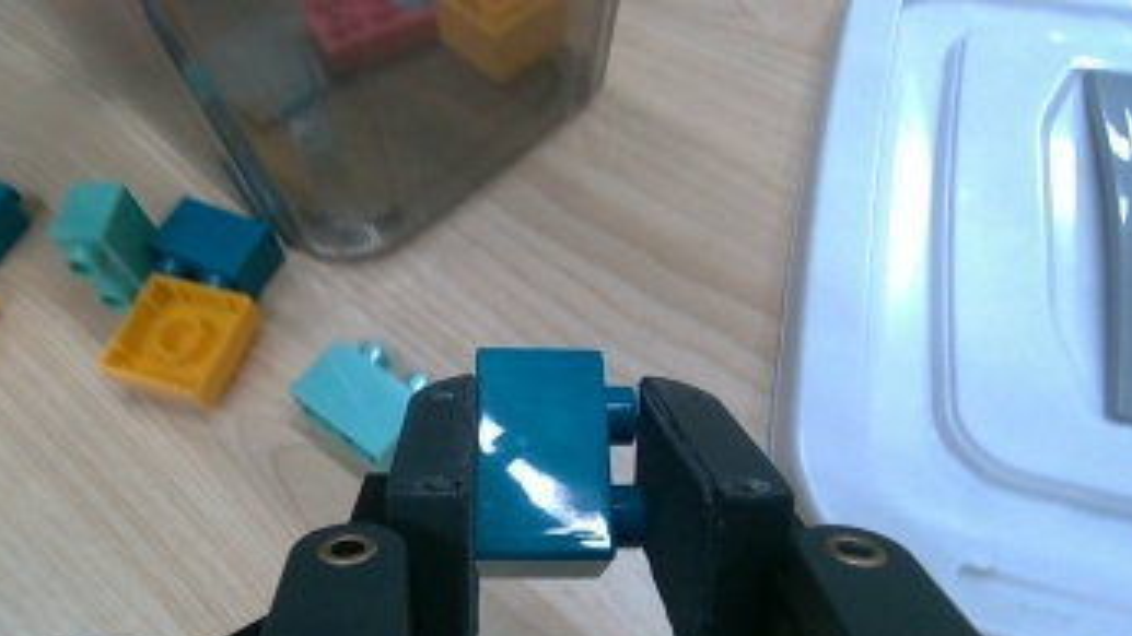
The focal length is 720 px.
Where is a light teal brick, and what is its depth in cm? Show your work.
Pixel: (359, 404)
Opposite edges: (334, 433), (390, 364)
Span in pixels = sqrt((390 - 334)^2 + (433 - 364)^2) = 89 px
True span ≈ 2.2 cm
Distance from the camera = focal length * true span / span in pixels = 720 * 2.2 / 89 = 17.8 cm
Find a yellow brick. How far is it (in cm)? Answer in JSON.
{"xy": [185, 336], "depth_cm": 19.7}
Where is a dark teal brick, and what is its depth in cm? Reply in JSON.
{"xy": [546, 460], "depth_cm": 9.5}
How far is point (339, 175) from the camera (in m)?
0.173
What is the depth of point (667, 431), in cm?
8.8
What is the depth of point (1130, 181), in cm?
19.5
